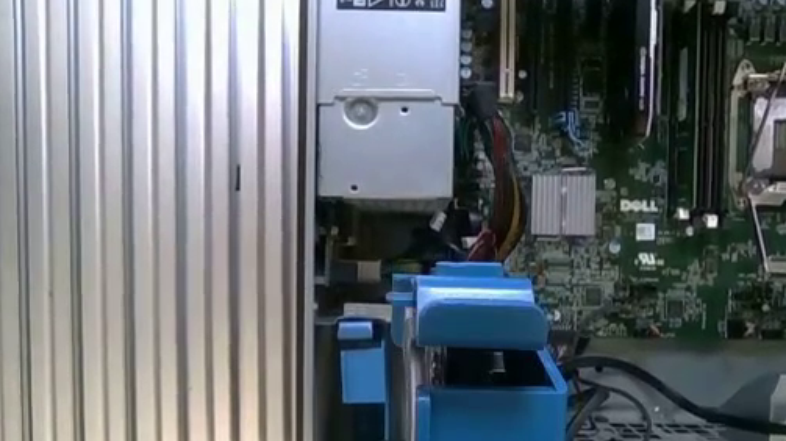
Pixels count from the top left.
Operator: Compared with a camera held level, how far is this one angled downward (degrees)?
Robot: 86
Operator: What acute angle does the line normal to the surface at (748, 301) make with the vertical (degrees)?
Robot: 7
